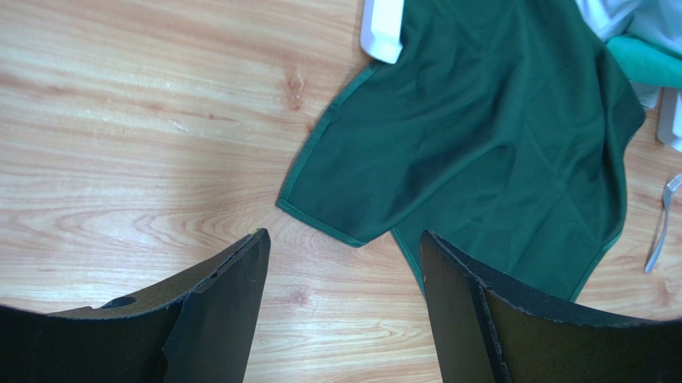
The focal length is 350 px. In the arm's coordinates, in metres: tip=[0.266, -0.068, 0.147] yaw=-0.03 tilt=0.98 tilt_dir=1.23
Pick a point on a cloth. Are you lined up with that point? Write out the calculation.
Cloth: at (465, 145)
Where the gripper would land if lowered vertically: (272, 222)
Offset right in the picture: about 0.193 m
Offset up in the picture: about 0.077 m
Picture right, in the arm's axes = (cos(yaw), sin(yaw)) = (cos(-0.03), sin(-0.03)) = (1.000, -0.030)
Picture up, in the arm's axes = (-sin(yaw), cos(yaw)) = (0.030, 1.000)
Move = offset right * picture right + offset up * picture up = 0.193 * (1.000, -0.030) + 0.077 * (0.030, 1.000) = (0.195, 0.071) m
Goal = tip + move = (0.266, -0.068) + (0.195, 0.071) = (0.461, 0.003) m
Distance to move = sqrt(0.195^2 + 0.071^2) = 0.208 m
Lined up (within 0.02 m)? 0.208 >= 0.02, so no
